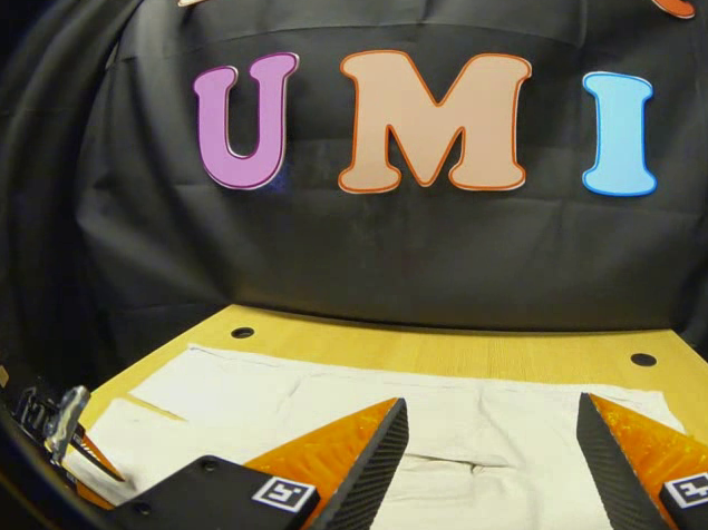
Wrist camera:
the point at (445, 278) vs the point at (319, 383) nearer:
point at (319, 383)
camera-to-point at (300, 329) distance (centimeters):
79.8
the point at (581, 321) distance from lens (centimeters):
60.8
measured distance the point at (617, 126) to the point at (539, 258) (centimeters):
32.7
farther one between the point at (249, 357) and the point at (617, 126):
point at (249, 357)
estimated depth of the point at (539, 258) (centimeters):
59.4
